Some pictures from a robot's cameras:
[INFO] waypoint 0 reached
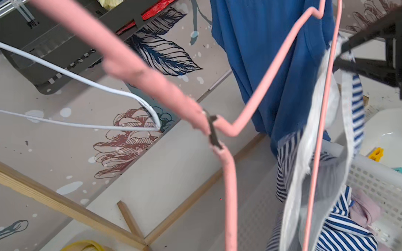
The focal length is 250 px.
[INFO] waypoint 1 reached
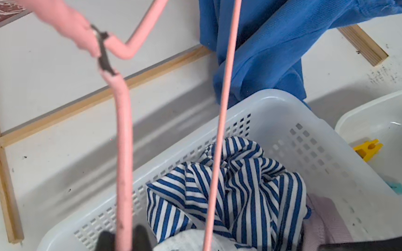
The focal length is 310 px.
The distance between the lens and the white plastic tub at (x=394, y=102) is 49.3 cm.
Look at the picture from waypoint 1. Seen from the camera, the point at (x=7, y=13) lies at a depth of 54.4 cm.
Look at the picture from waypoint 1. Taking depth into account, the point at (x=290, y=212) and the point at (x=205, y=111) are 18.6 cm apart.
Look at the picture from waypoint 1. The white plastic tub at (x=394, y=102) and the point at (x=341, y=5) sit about 22.5 cm from each other.
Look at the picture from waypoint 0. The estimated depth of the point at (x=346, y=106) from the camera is 28.0 cm.
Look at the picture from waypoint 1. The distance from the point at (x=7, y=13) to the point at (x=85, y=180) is 37.6 cm.
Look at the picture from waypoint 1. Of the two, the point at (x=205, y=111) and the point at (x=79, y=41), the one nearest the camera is the point at (x=79, y=41).
